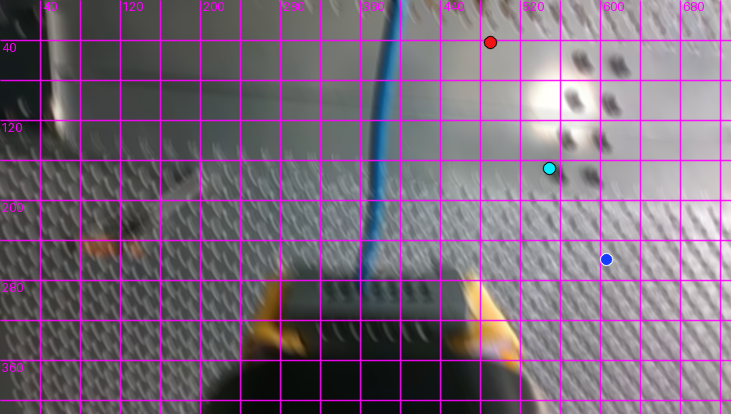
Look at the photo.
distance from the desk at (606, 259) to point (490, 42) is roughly 21.8 cm
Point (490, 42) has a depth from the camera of 40.9 cm.
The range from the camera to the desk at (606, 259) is 46.7 cm.
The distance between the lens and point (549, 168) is 44.1 cm.
